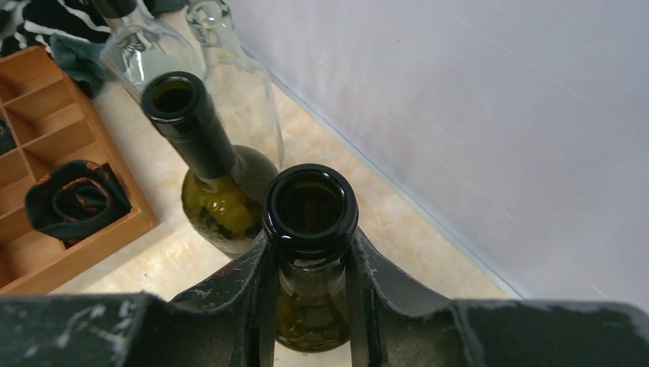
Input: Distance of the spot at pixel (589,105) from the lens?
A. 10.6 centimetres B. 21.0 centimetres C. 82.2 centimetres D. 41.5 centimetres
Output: B
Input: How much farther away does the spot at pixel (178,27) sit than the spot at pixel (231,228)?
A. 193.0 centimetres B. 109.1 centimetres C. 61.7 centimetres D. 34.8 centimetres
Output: D
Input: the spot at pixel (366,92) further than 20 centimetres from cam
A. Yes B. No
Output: A
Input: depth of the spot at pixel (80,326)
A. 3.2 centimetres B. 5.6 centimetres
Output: A
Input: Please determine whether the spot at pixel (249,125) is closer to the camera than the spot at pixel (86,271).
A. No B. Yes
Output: B
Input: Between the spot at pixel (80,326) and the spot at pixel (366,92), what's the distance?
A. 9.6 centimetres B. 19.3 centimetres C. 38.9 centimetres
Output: C
